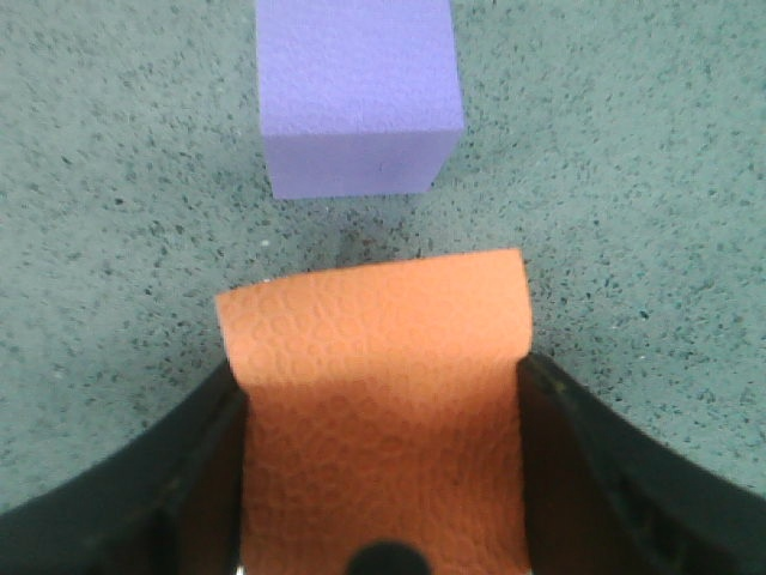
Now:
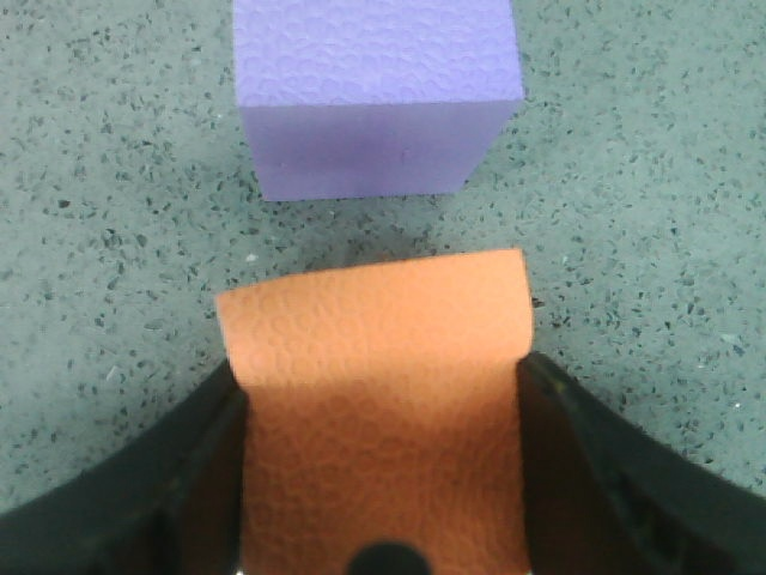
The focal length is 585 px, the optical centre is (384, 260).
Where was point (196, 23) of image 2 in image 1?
[220, 59]
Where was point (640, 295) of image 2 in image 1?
[567, 272]
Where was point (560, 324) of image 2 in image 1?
hidden
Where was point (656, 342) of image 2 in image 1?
[579, 308]
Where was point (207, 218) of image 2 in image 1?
[230, 213]
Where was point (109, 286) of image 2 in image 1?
[155, 265]
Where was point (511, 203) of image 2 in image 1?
[468, 200]
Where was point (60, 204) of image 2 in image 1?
[116, 201]
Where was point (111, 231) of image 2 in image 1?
[156, 223]
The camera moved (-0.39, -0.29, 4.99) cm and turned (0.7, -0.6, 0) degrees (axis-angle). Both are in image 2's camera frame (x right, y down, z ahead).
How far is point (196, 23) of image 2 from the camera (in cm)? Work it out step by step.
In image 1: (220, 59)
Lens distortion: small
Corrected for the turn = (220, 59) rotated by (-0.7, 0.6, 0) degrees = (227, 68)
Disparity in y = 68 - 23 = 45 px
Pixels from centre = 68 - 260 = -192 px
Depth = (focal length * move down - pixels from centre * move ahead) / disparity = (585 * (-0.29) - (-192) * 4.99) / 45 = (-169.65 - (-958.08)) / 45 = 788.43 / 45 = 17.5 cm
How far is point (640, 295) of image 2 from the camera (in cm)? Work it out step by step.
In image 1: (567, 272)
Lens distortion: small
Corrected for the turn = (567, 272) rotated by (-0.7, 0.6, 0) degrees = (574, 279)
Disparity in x = 574 - 640 = -66 px
Pixels from centre = 574 - 384 = 190 px
Depth = (focal length * move right - pixels from centre * move ahead) / disparity = (585 * (-0.39) - 190 * 4.99) / (-66) = (-228.15 - 948.1) / (-66) = -1176.25 / (-66) = 17.8 cm
